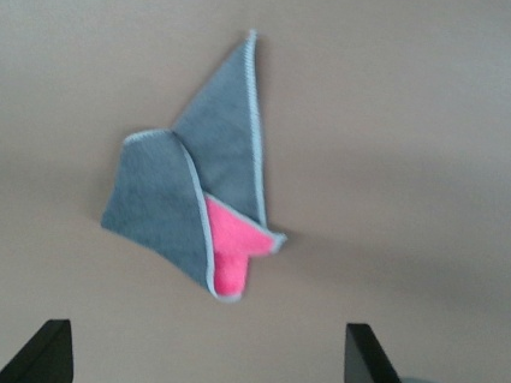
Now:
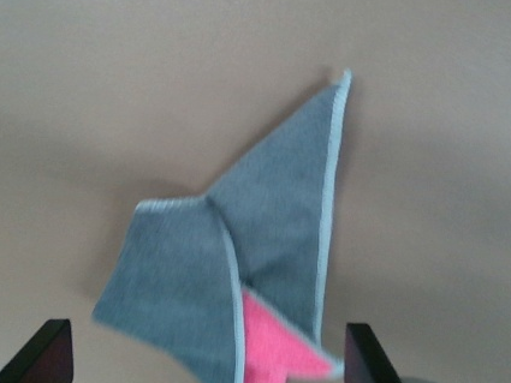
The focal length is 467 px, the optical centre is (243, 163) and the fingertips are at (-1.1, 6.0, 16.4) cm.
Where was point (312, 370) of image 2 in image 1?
[261, 247]
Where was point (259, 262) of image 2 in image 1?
[214, 174]
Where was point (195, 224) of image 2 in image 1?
[163, 146]
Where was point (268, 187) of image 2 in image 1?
[213, 118]
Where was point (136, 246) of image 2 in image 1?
[125, 167]
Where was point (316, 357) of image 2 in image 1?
[263, 235]
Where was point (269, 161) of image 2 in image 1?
[211, 100]
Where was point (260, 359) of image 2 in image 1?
[224, 246]
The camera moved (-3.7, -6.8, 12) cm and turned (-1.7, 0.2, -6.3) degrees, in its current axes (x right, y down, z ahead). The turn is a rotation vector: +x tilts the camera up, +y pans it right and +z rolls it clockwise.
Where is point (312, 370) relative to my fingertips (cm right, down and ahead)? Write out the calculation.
Match in image 1: (261, 247)
Lens distortion: small
Without the rotation = (261, 247) rotated by (1.7, -0.2, 6.3) degrees = (251, 234)
Shift in y = 234 - 370 = -136 px
Pixels from centre = 234 - 163 = 71 px
Depth = (focal length * move down - pixels from centre * move ahead) / shift = (467 * (-6.8) - 71 * 12) / (-136) = (-3175.6 - 852) / (-136) = -4027.6 / (-136) = 29.6 cm
Right of the camera = (x - centre x) * depth / focal length = (312 - 243) * 29.6 / 467 = 4.4 cm
Down from the camera = (y - centre y) * depth / focal length = (370 - 163) * 29.6 / 467 = 13.1 cm
From the fingertips = (right, down, depth) - fingertips = (4.4, 13.1, 29.6) - (-1.1, 6.0, 16.4) = (5.5, 7.1, 13.2) cm
Between the fingers? no
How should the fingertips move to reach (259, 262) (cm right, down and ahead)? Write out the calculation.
Match in image 1: (214, 174)
Lens distortion: small
Without the rotation = (214, 174) rotated by (1.7, -0.2, 6.3) degrees = (212, 157)
Shift in y = 157 - 262 = -105 px
Pixels from centre = 157 - 163 = -6 px
Depth = (focal length * move down - pixels from centre * move ahead) / shift = (467 * (-6.8) - (-6) * 12) / (-105) = (-3175.6 - (-72)) / (-105) = -3103.6 / (-105) = 29.6 cm
Right of the camera = (x - centre x) * depth / focal length = (259 - 243) * 29.6 / 467 = 1.0 cm
Down from the camera = (y - centre y) * depth / focal length = (262 - 163) * 29.6 / 467 = 6.3 cm
From the fingertips = (right, down, depth) - fingertips = (1.0, 6.3, 29.6) - (-1.1, 6.0, 16.4) = (2.1, 0.3, 13.2) cm
Between the fingers? no
